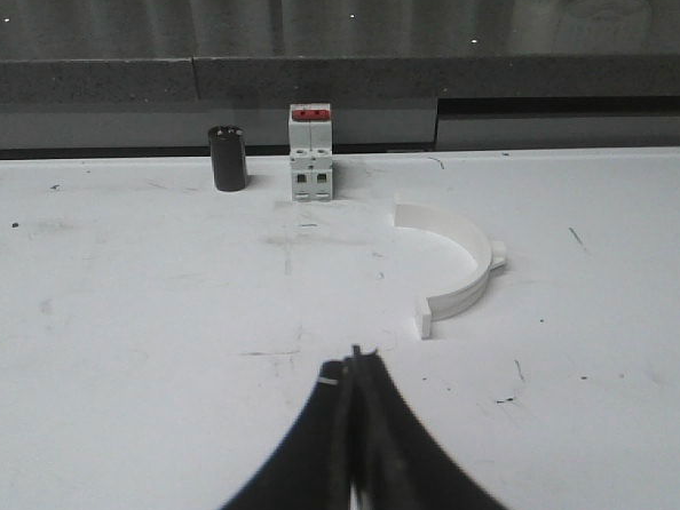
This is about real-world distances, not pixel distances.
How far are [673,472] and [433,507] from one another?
26.3 cm

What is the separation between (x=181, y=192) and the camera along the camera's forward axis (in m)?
0.497

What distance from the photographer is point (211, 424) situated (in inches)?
11.58

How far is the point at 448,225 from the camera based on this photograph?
435 mm

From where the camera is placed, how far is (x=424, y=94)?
521 mm

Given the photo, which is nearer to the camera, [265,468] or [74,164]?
[265,468]

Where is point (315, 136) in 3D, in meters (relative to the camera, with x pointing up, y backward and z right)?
(0.098, -0.466, -0.020)

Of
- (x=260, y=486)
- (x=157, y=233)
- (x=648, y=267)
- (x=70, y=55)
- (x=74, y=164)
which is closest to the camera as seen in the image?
(x=260, y=486)

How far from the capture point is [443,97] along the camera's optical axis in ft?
1.714

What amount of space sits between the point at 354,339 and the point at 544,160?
1.026 feet

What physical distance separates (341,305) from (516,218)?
0.180 m

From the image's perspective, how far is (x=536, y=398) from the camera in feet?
1.010

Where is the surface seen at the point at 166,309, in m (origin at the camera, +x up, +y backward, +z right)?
(-0.035, -0.370, -0.113)

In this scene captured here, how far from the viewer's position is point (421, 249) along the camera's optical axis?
0.427 m

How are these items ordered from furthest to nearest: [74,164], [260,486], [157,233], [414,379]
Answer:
1. [74,164]
2. [157,233]
3. [414,379]
4. [260,486]

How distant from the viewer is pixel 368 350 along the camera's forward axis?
0.339 m

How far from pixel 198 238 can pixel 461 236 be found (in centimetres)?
20.3

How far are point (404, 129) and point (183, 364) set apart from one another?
337 mm

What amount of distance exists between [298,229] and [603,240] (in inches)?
9.34

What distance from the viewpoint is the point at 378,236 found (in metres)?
0.442

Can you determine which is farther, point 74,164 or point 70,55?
point 74,164

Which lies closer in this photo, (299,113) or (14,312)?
(14,312)

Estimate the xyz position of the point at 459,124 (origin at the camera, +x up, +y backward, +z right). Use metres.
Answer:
(0.130, -0.558, 0.119)
